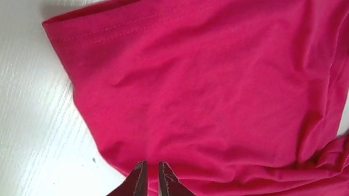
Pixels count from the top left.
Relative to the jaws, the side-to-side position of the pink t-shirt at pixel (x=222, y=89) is 7.0 cm right.
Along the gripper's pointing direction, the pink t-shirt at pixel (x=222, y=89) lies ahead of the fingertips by 12.4 cm.
